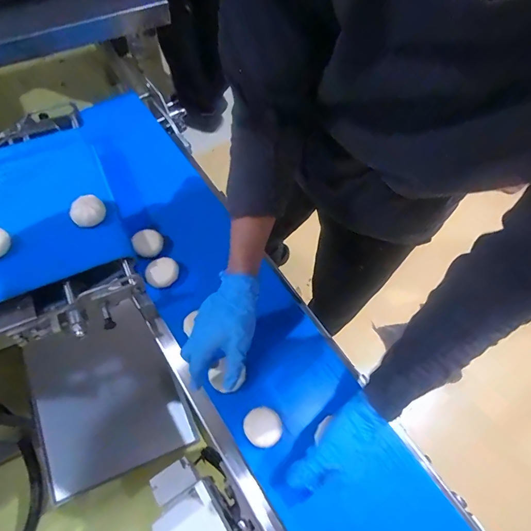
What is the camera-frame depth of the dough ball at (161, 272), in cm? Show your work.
Edges: (144, 272), (179, 272)
Actual span across the line of sight ≈ 5.8 cm
Span in the image = 179 - 144 = 35 px
Focal length ≈ 380 px
Distance = focal length * actual span / span in the image = 380 * 5.8 / 35 = 63.0 cm
